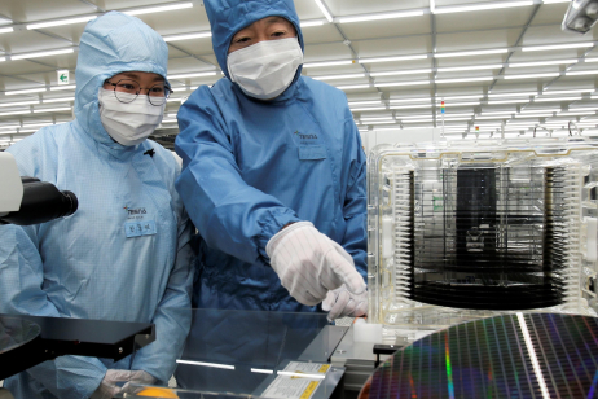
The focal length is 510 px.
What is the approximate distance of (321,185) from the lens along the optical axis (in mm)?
1329

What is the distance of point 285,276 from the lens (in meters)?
0.92

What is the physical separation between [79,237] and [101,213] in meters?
0.08

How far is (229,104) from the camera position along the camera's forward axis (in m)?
1.32

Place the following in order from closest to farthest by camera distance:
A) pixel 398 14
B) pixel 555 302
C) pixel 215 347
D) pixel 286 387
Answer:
pixel 286 387, pixel 555 302, pixel 215 347, pixel 398 14

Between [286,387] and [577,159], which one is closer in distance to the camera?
[286,387]

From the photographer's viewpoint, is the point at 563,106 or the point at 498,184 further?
the point at 563,106

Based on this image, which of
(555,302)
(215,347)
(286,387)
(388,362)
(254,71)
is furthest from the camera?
(254,71)

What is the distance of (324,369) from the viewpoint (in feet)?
2.50

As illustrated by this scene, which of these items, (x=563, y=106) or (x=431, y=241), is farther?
(x=563, y=106)

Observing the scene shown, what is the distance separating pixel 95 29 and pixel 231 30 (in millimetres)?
344

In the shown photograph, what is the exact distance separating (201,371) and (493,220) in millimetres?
592

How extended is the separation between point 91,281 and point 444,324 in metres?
0.79

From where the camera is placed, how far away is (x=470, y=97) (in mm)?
9594

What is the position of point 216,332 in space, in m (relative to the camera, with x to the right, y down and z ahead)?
(-0.18, 0.29, 1.12)

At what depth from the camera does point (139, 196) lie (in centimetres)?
130

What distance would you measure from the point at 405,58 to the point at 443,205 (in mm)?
6512

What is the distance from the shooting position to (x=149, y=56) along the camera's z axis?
1302mm

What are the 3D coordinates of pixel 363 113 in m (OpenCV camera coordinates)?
(1.36, -1.83, 10.97)

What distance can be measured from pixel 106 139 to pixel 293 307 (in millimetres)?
648

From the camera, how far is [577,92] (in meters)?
9.43

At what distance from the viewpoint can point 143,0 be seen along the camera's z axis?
4885 millimetres

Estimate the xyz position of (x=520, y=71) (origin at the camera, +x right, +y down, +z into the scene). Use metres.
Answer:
(3.35, -1.93, 7.84)
